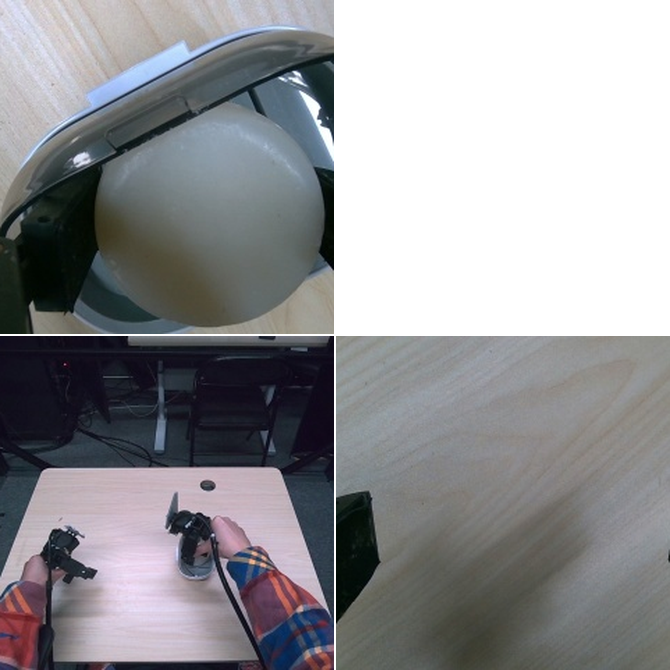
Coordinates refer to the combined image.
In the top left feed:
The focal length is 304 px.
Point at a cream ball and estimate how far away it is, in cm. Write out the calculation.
Position in the image: (211, 223)
Edge pixels: (113, 273), (315, 172)
Size in the image = √((315 - 113)² + (273 - 172)²) = 226 px
Actual size ≈ 6.1 cm
Depth = focal length × actual size / size in the image = 304 × 6.1 / 226 = 8.2 cm
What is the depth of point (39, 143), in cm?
14.0
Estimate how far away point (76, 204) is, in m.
0.074
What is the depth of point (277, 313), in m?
0.176
